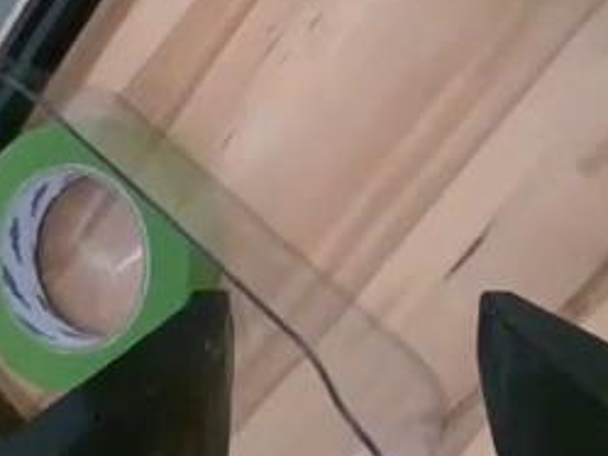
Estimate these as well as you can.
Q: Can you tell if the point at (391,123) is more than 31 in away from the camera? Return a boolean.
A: False
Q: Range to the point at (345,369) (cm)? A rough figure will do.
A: Approximately 32 cm
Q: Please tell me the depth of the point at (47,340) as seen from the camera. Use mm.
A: Approximately 349 mm
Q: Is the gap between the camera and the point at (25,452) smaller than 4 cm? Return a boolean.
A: False
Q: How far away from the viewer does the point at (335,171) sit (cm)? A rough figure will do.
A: Approximately 32 cm
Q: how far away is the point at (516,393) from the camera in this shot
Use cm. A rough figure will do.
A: Approximately 9 cm
